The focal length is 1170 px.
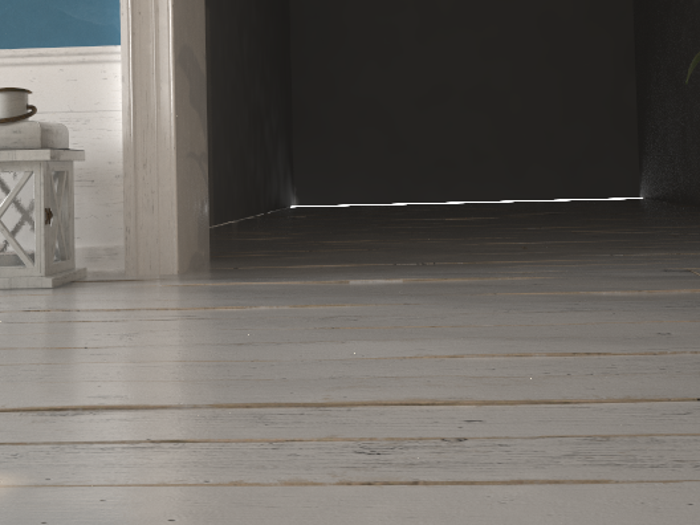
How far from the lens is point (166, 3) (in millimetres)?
2989

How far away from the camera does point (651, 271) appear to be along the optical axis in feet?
9.07

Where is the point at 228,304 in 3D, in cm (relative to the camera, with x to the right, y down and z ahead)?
(-24, 8, 231)

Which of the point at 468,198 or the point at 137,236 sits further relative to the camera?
the point at 468,198

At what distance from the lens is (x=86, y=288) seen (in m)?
2.73

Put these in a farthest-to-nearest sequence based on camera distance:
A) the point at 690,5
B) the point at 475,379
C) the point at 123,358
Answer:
the point at 690,5, the point at 123,358, the point at 475,379

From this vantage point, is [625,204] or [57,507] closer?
[57,507]

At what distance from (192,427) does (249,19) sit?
19.9 feet

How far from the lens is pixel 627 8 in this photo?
876cm

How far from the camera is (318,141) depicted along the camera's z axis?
29.6ft

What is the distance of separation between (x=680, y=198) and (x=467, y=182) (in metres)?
2.00

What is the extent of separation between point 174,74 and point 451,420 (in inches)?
78.5

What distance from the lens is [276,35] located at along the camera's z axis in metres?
8.18

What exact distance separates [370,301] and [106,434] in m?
1.14

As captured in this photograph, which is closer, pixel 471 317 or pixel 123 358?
pixel 123 358

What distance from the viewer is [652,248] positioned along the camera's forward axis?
3518 millimetres

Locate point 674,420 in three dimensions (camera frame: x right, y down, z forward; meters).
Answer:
(0.32, 0.15, 1.17)

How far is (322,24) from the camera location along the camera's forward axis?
895 centimetres

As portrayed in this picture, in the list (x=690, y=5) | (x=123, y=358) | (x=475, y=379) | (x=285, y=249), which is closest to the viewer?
(x=475, y=379)

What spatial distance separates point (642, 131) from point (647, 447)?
7864 millimetres

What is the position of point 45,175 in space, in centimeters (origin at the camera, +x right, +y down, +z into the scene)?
(-71, -20, 276)

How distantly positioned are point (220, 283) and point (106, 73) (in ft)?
2.31

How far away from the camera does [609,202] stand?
801cm
